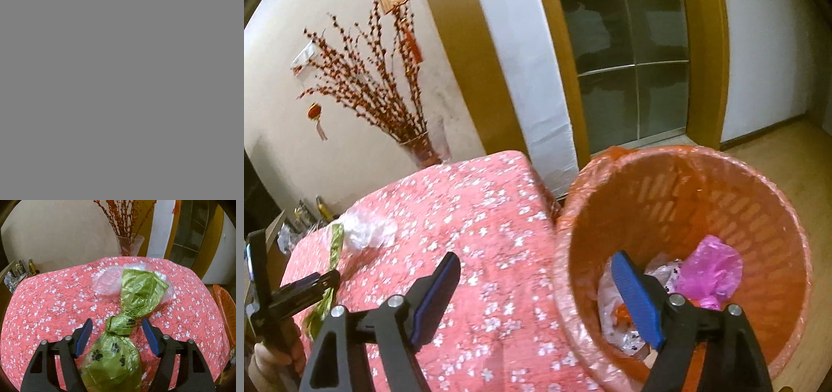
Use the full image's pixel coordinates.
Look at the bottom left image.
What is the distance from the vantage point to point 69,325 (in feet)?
0.416

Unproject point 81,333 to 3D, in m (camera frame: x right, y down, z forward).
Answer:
(-0.036, 0.038, 0.082)

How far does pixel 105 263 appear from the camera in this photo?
21.7 centimetres

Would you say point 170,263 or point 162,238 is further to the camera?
point 162,238

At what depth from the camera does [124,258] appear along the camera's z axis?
0.229m

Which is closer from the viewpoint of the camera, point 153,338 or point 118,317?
point 153,338

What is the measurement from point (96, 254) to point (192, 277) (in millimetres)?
717

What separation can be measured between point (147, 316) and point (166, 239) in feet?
2.682

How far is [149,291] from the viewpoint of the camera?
12.2cm

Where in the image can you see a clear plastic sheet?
[106,283]

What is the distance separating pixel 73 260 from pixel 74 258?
1.14 inches

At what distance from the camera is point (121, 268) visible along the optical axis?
13.9 cm

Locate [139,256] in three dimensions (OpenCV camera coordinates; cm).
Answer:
(19.3, -35.7, 75.0)

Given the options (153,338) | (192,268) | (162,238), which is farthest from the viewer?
(192,268)

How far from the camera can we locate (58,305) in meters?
0.149

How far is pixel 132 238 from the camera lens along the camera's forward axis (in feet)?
1.198

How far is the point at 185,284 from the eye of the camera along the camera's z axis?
19.6 cm

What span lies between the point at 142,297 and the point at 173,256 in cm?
137.8
